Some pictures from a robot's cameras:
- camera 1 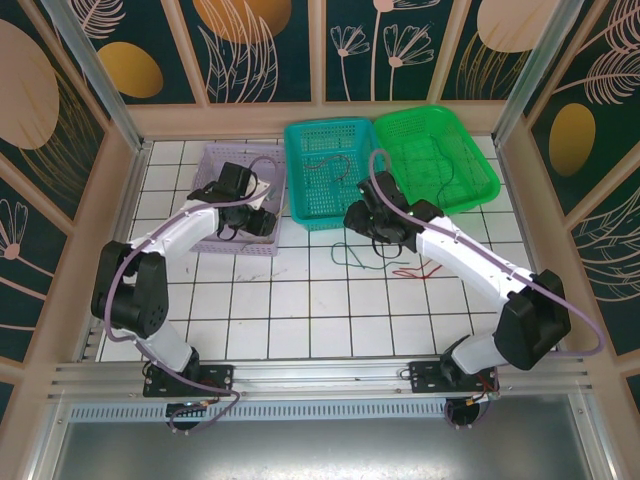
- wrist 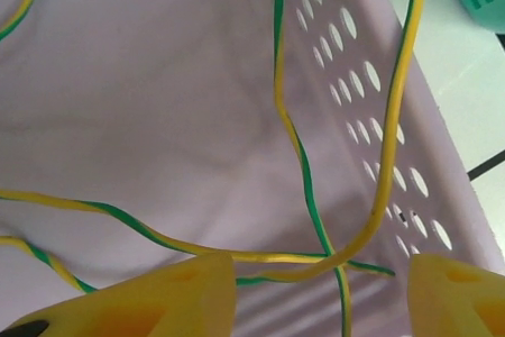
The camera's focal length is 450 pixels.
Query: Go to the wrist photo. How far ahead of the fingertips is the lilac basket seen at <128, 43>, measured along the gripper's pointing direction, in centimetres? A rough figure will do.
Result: 10 cm
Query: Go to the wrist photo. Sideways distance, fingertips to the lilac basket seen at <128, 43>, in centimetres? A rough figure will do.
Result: Left by 7 cm
